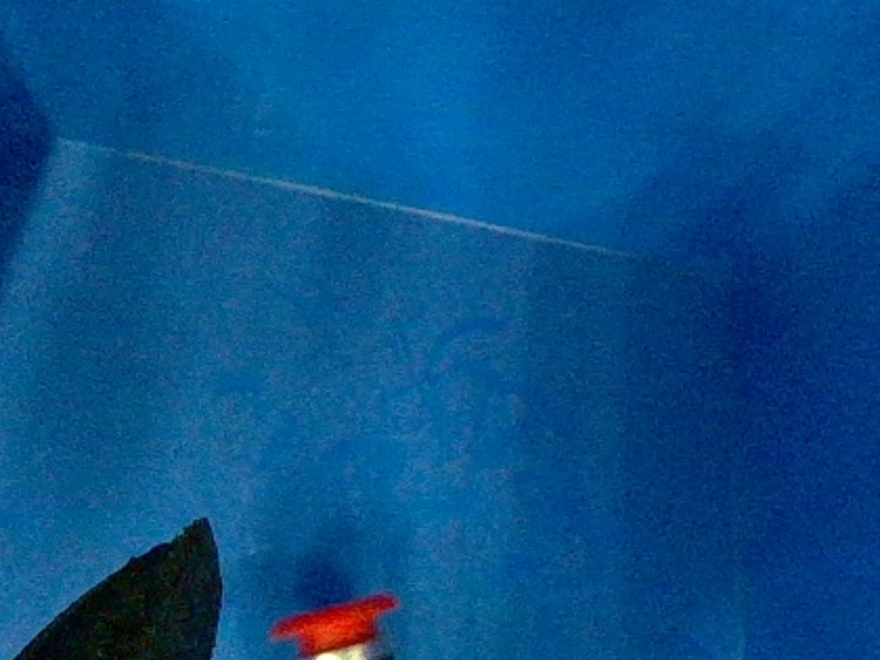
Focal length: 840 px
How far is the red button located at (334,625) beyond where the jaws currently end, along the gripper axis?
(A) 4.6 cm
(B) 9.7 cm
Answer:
B
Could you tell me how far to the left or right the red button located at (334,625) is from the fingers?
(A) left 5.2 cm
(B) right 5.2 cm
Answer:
A
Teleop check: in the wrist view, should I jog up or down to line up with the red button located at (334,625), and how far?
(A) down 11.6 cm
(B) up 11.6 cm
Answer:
A
